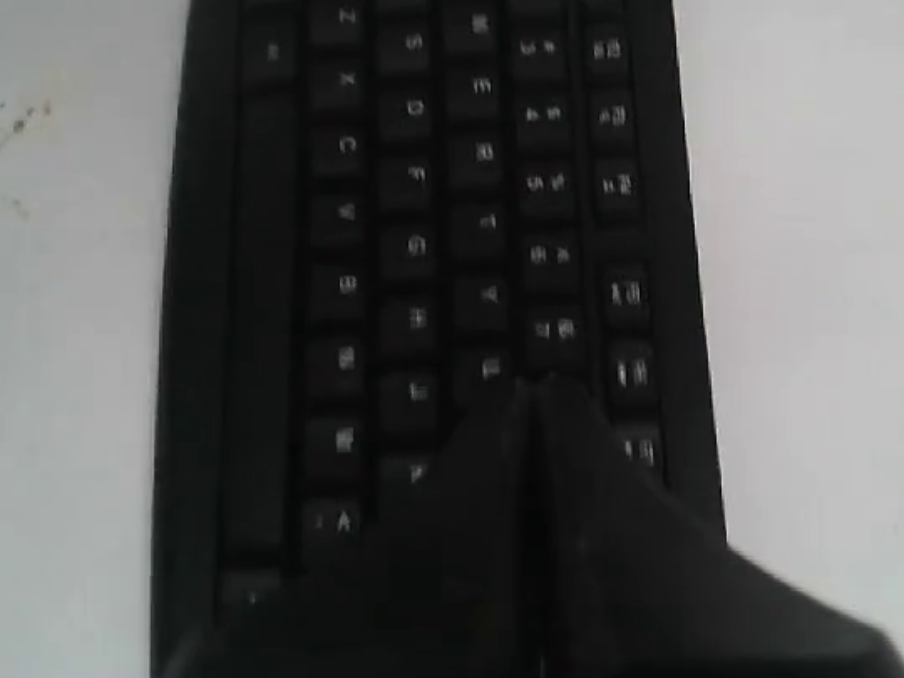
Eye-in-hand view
[request] what's the forward distance to the keyboard at column 407, row 183 from the fingertips along the gripper's pointing direction
[cm] Leave out the unit.
[reply] 11.7
[request] I want to point straight at the keyboard at column 407, row 183. In my camera view, up or down?
[reply] up
[request] What lateral correction lines the TCP up with the keyboard at column 407, row 183 (cm)? Leave out the unit. Positive means right.
[reply] -3.1
